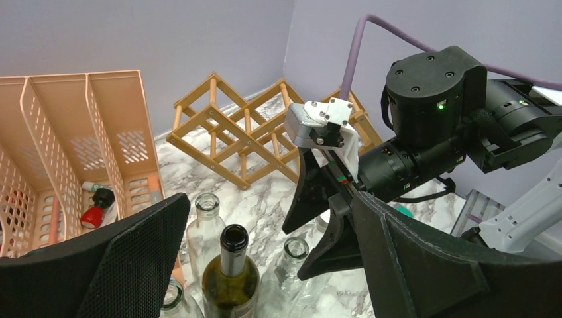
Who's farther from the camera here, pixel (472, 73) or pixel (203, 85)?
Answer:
pixel (203, 85)
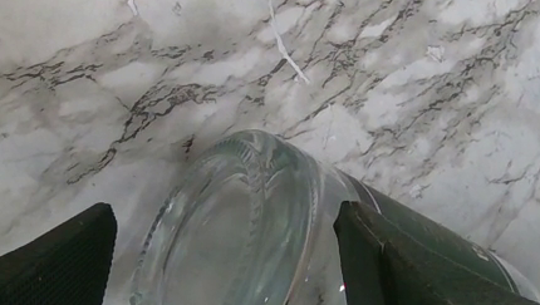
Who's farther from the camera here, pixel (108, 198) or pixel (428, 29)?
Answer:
pixel (428, 29)
